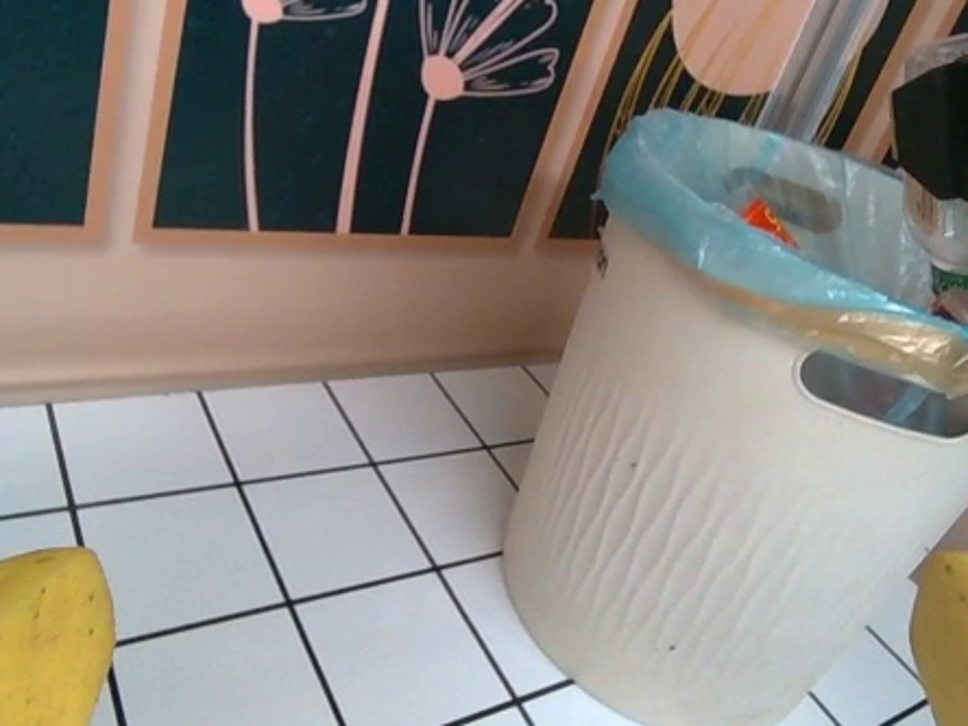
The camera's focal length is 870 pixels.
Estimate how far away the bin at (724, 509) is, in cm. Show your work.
Real span ≈ 21.6 cm
Edge pixels: (568, 343), (936, 541)
Apparent span = √((936 − 568)² + (541 − 343)²) = 418 px
Distance from the camera = focal length × real span ÷ apparent span = 870 × 21.6 ÷ 418 = 45.0 cm
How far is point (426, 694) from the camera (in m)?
0.471
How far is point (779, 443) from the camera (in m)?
0.392
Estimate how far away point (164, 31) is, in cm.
52.6
